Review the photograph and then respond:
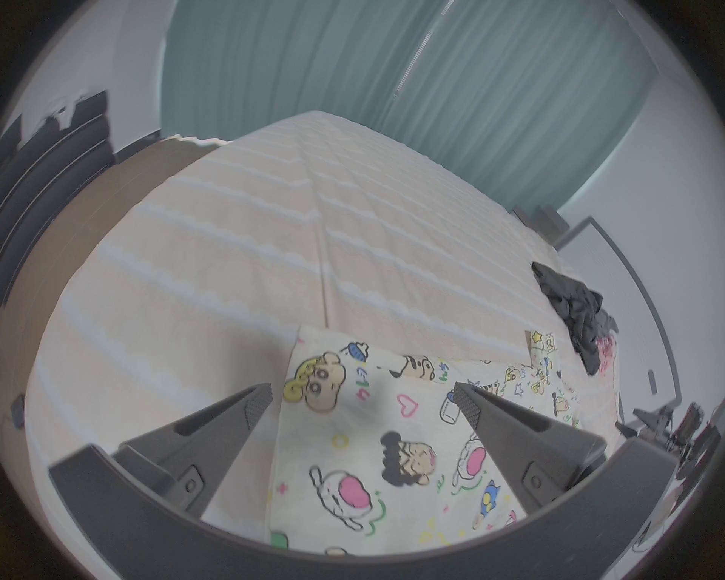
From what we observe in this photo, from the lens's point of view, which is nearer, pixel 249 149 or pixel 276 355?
pixel 276 355

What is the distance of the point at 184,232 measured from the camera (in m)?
0.17

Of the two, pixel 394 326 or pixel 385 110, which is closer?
pixel 394 326

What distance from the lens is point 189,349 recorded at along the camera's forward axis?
12.0cm

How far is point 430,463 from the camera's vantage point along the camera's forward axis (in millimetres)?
134

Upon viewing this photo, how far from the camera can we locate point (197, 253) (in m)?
0.16

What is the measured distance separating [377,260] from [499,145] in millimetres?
1474

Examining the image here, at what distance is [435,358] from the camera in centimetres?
20.2

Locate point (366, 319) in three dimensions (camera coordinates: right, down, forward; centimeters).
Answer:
(0.4, 3.0, 19.8)

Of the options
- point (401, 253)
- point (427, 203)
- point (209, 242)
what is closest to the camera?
point (209, 242)

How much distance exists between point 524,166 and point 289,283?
1776mm

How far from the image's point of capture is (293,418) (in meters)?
0.12

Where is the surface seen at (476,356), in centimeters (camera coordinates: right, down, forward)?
(15.1, 8.7, 22.8)

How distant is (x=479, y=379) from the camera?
20.7 cm

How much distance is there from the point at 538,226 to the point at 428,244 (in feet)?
6.05

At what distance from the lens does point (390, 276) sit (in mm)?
247

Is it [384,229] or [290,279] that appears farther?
[384,229]

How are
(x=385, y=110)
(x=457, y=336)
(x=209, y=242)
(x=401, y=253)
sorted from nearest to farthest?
(x=209, y=242) < (x=457, y=336) < (x=401, y=253) < (x=385, y=110)

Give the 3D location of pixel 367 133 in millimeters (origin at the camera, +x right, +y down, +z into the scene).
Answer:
(23, -674, 706)

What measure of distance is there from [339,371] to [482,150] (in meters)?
1.56

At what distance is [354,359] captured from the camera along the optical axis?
0.17 m

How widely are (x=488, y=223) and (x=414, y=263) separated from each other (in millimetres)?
543

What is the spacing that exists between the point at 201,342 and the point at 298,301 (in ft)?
0.30
